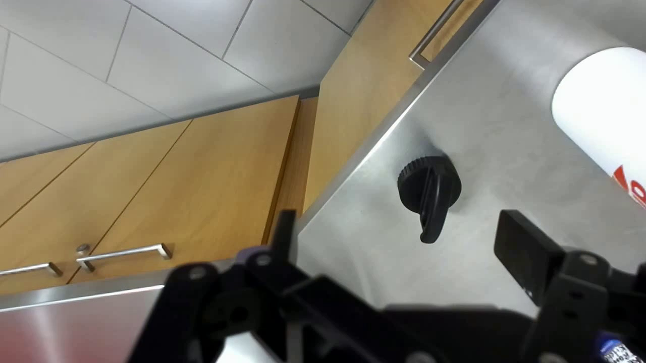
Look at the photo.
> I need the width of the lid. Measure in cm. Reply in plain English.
Probably around 6.5 centimeters.
